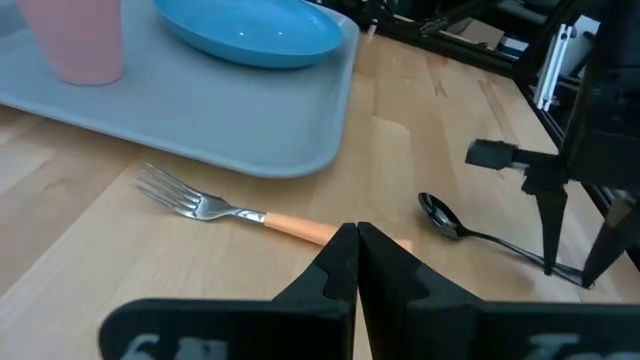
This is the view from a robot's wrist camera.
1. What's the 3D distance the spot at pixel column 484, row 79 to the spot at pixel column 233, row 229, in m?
0.518
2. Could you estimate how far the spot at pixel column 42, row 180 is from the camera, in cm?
21.4
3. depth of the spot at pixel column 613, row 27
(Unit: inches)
8.5
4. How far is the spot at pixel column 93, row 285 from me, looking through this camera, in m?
0.178
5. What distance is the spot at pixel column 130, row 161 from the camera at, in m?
0.244
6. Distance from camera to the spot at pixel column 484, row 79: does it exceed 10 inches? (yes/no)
Yes.
